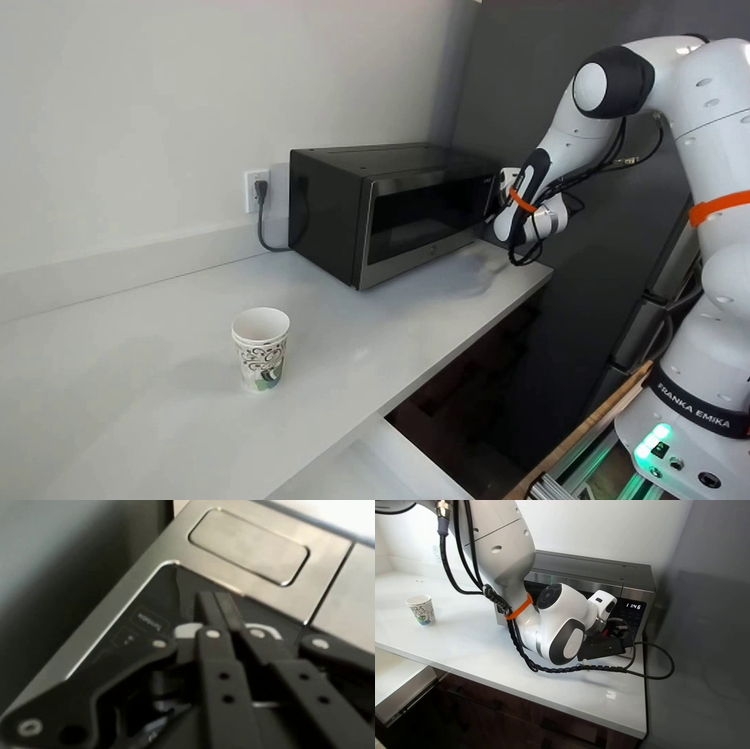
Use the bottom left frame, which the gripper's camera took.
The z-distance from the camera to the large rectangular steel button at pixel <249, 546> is 22.0 cm.
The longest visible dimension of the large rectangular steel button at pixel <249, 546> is 6.3 cm.
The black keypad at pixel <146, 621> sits 20.1 cm from the camera.
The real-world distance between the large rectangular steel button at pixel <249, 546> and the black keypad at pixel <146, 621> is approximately 7.4 cm.
